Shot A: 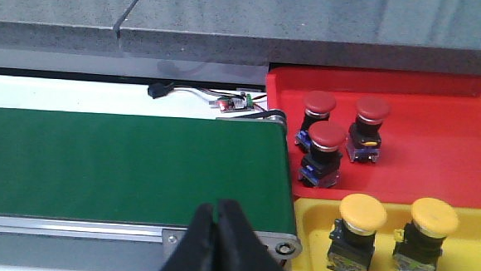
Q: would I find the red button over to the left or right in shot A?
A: right
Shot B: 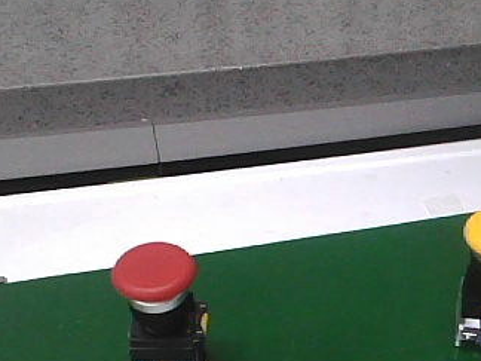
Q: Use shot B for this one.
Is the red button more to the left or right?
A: left
